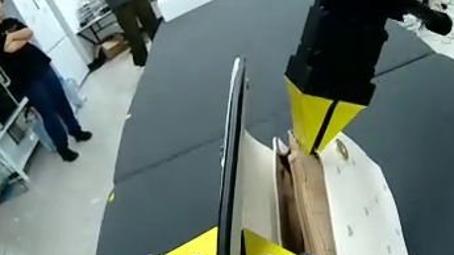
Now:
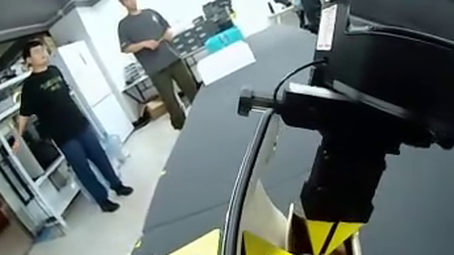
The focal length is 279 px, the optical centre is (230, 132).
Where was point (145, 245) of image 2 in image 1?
[119, 198]
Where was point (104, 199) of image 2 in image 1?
[64, 148]
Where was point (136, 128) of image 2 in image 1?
[91, 70]
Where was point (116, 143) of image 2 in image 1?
[72, 88]
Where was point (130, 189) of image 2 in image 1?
[89, 134]
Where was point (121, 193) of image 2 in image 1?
[81, 139]
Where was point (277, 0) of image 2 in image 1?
out of view
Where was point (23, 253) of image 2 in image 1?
out of view
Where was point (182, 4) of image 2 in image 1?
out of view
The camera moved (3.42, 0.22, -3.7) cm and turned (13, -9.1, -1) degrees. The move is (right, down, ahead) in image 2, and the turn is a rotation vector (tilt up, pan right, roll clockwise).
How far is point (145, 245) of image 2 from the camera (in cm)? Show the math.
Same point in image 1: (119, 198)
Lens distortion: too large to triangulate
Depth ≈ 49.6 cm
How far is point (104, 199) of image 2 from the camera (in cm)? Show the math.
Same point in image 1: (64, 148)
Lens distortion: too large to triangulate
Depth ≈ 268.0 cm
